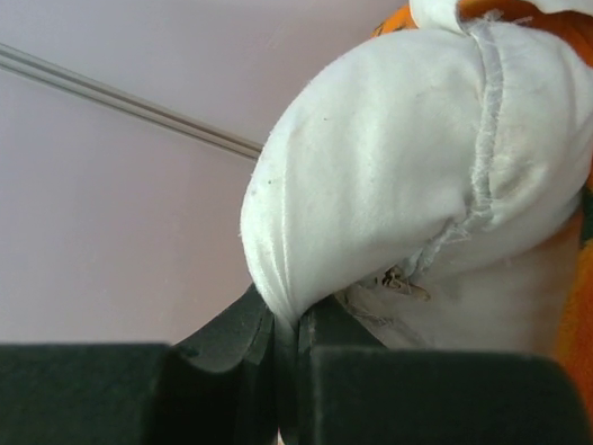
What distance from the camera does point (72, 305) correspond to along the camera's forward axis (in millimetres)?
765

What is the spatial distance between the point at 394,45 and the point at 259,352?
9.2cm

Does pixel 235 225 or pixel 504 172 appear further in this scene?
pixel 235 225

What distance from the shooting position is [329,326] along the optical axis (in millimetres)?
90

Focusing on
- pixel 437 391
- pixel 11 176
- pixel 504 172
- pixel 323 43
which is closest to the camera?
pixel 437 391

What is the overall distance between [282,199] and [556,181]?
72 millimetres

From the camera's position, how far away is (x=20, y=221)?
0.743 meters

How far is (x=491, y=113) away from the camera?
0.351ft

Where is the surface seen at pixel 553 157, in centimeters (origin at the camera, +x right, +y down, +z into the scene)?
(6.5, -1.7, 10.7)

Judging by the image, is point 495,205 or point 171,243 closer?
point 495,205

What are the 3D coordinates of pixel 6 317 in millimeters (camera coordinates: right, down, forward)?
(-462, 150, 710)

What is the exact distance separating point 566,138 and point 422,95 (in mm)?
39

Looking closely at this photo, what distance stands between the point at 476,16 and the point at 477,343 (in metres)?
0.098

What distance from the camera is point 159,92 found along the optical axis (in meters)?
0.847

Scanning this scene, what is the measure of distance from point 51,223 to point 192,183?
0.276 m

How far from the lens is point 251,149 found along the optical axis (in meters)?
1.010

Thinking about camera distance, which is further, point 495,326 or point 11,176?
point 11,176

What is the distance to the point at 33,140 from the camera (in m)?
0.775

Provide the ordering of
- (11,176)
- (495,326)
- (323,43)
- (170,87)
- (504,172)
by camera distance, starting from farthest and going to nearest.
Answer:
(170,87) → (11,176) → (323,43) → (495,326) → (504,172)

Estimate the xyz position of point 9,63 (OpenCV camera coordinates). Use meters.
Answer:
(-0.500, -0.277, 0.769)

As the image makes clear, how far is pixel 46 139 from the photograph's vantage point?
0.787 m

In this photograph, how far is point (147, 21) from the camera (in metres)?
0.658

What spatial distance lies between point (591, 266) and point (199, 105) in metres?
0.843
